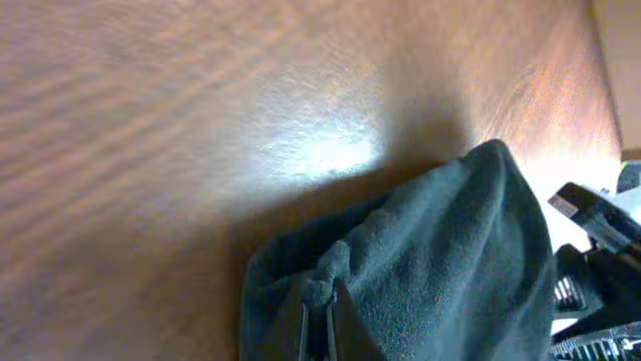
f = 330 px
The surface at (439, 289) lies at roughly 16.3 cm from the camera.
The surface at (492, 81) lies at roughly 28.3 cm from the camera.
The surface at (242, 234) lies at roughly 13.2 cm from the camera.
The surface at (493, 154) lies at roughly 22.1 cm from the camera.
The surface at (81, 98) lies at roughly 10.0 cm from the camera.
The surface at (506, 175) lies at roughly 21.8 cm from the camera.
